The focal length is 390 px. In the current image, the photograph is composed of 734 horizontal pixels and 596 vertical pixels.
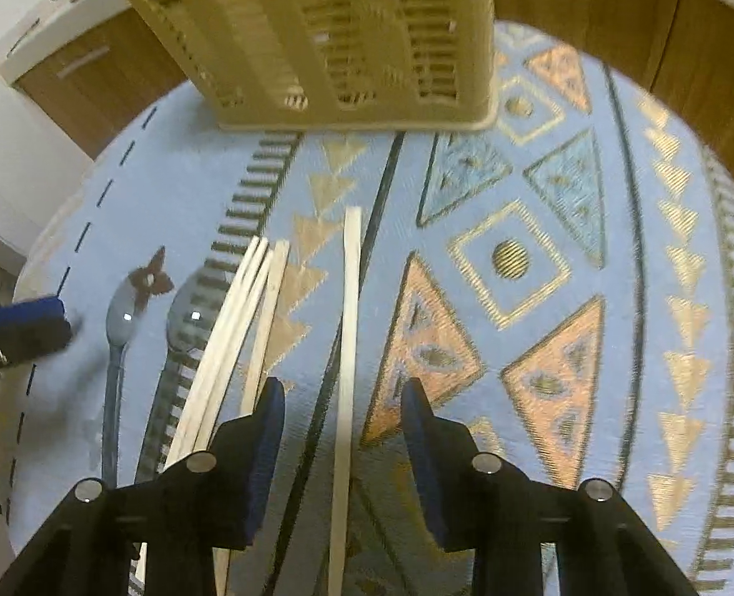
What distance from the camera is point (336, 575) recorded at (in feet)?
0.42

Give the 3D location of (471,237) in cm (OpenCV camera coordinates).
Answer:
(4.7, -2.7, 16.9)

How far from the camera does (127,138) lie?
271 mm

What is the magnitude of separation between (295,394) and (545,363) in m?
0.11

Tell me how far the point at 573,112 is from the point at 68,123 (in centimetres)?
79.0

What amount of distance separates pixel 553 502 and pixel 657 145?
209 mm

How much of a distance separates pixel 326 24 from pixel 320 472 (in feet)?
0.64

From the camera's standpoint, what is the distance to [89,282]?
0.22 meters

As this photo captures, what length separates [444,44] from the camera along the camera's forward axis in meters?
0.14

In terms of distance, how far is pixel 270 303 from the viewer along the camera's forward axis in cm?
17.8

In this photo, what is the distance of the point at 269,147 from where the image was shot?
21.8cm

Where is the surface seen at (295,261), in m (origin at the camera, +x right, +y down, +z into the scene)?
(-0.034, -0.018, 0.183)

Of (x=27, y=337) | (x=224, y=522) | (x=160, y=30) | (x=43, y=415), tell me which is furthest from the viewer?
(x=43, y=415)

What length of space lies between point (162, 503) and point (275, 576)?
0.11 m

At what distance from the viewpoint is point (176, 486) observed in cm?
6.6

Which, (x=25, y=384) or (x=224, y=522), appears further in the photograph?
(x=25, y=384)

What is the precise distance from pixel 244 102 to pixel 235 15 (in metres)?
0.07

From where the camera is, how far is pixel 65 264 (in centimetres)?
23.2

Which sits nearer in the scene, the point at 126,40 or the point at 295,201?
the point at 295,201

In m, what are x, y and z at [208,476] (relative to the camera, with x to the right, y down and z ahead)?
(-0.033, 0.038, 0.070)

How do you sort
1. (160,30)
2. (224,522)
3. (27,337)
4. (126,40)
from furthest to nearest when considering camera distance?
(126,40)
(160,30)
(27,337)
(224,522)

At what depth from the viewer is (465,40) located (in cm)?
13.8
